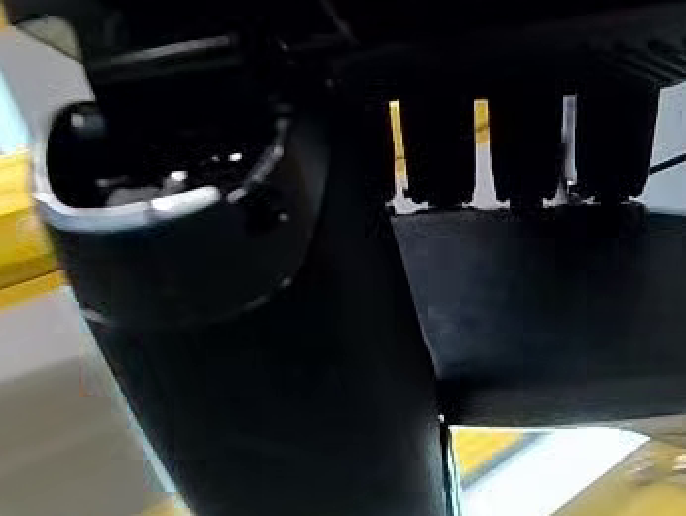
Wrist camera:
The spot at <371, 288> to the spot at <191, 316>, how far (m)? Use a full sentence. The segment joining the spot at <371, 288> and the spot at <191, 316> has a length of 0.019 metres.
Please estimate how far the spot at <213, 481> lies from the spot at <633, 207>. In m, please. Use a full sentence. Measured point to point, the spot at <213, 481> and the spot at <633, 207> are 0.073 metres apart.
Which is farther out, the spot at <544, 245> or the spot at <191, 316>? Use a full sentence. Of the pair the spot at <544, 245> and the spot at <191, 316>, the one farther out is the spot at <544, 245>.
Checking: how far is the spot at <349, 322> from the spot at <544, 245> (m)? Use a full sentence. The direct distance between the spot at <349, 322> and the spot at <544, 245> works out to 0.038 metres.
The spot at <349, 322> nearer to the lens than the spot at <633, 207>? yes
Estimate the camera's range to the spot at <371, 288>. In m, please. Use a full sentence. The spot at <371, 288> lies at roughly 0.069 metres from the camera.
